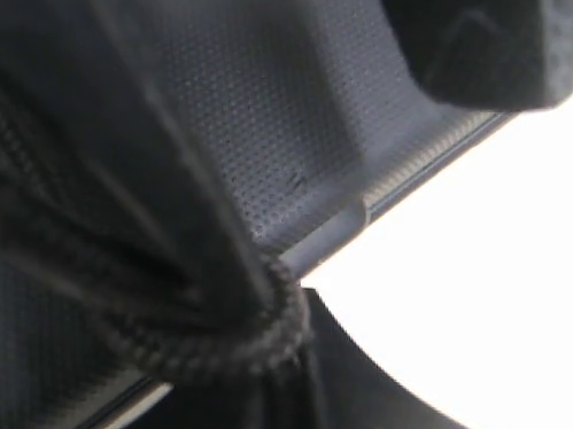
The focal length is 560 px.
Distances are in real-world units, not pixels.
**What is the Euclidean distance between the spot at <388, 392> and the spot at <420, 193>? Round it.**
Best guess: 0.13m.

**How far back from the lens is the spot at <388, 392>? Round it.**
I'd estimate 0.08m.

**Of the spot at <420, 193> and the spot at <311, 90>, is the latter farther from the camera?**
no

